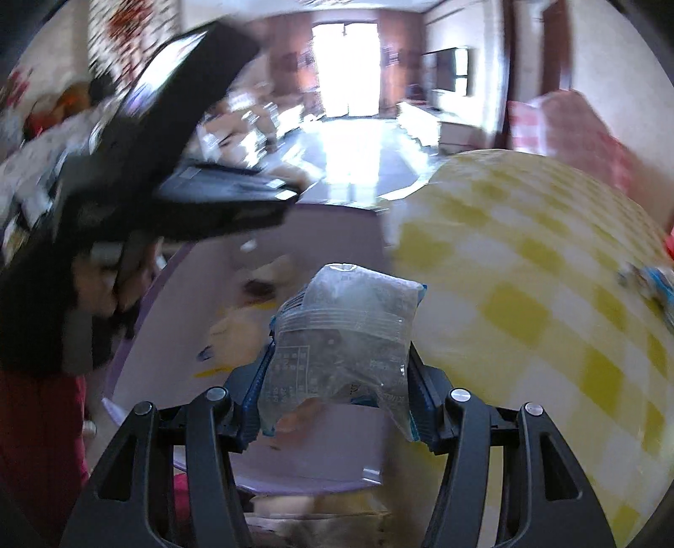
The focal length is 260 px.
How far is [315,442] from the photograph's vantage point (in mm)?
224

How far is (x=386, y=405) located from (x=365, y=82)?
532.4 cm

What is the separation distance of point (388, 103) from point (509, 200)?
503.2 cm

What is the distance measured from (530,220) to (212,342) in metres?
0.453

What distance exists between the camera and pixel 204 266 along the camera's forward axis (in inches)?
12.89

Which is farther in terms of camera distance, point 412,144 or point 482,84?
point 412,144

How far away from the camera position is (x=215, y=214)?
0.341ft

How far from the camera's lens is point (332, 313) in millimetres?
94

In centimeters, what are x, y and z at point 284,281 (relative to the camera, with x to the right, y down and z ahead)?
(-7.8, 0.2, 37.0)

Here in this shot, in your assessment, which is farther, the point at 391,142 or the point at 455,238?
the point at 391,142

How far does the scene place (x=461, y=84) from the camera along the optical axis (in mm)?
2349

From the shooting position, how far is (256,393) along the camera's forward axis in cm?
7.9

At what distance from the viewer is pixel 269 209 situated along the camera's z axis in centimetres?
13.0

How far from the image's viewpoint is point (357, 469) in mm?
204

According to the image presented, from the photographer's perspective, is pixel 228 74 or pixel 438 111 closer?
pixel 228 74

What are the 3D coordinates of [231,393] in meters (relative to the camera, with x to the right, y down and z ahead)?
(-0.035, 0.037, 0.075)

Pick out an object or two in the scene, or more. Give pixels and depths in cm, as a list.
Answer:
- checked table (527, 261): 22.7 cm

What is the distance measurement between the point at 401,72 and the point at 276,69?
2364mm
